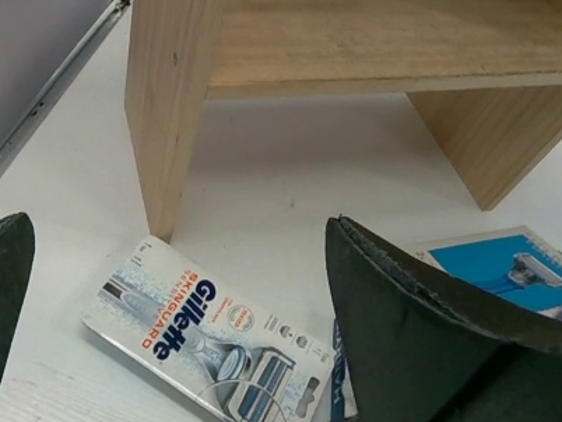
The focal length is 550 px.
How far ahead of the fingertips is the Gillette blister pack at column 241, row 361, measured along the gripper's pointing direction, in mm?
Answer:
Approx. 77 mm.
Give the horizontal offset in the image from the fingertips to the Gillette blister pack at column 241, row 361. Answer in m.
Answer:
Just about 0.04 m right.
